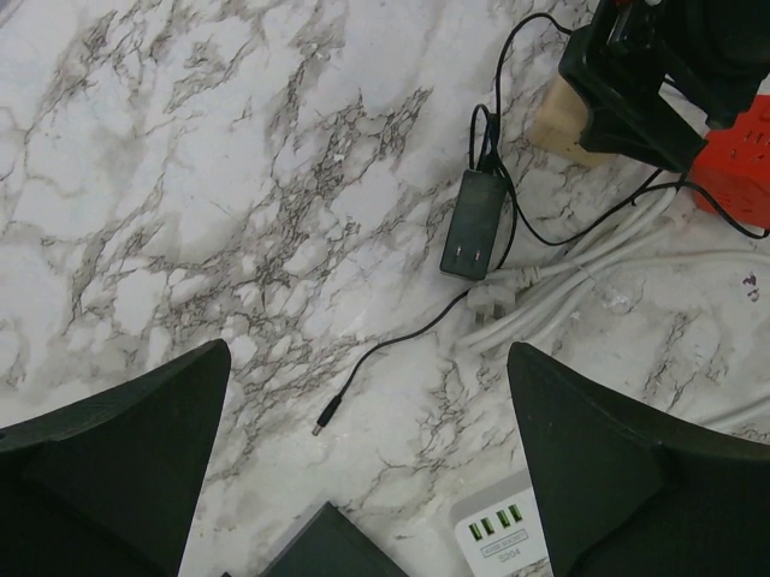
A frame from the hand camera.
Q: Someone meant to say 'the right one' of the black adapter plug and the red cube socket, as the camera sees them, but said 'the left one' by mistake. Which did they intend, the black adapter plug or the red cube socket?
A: The red cube socket.
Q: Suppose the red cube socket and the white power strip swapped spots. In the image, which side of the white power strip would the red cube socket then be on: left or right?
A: Left.
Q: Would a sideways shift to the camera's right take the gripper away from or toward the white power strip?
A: Toward.
